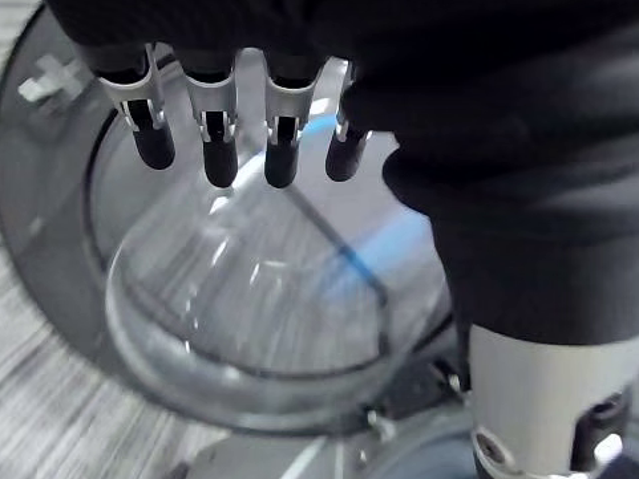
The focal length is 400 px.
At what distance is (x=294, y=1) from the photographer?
6.1 centimetres

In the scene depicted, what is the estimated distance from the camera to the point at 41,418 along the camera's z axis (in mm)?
535

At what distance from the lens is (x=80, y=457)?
0.542m

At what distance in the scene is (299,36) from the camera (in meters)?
0.072

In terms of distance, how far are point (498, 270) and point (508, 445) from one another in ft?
0.204

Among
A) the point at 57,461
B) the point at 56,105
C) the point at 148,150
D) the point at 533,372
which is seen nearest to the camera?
the point at 533,372

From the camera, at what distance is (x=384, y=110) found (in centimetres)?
6.5

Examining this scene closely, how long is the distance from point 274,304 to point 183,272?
0.069 metres

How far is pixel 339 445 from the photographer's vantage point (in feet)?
1.196

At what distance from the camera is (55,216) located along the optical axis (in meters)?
0.253

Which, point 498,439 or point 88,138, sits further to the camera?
point 88,138

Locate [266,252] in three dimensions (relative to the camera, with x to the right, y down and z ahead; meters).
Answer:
(-0.038, 0.009, 0.279)

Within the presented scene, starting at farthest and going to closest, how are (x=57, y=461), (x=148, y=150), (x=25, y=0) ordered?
(x=25, y=0)
(x=57, y=461)
(x=148, y=150)

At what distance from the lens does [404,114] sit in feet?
0.206

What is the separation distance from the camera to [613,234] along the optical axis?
0.063m

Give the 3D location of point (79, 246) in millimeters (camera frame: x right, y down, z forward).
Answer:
(-162, 4, 263)

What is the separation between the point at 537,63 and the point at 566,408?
0.076m

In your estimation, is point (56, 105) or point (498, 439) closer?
point (498, 439)

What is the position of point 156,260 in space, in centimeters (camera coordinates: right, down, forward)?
(-11.6, 1.5, 27.8)

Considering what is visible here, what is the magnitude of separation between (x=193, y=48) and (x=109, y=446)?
0.672 m

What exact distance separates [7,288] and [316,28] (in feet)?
2.411

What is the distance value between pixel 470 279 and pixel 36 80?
260 mm

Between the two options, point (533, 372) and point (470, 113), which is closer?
point (470, 113)
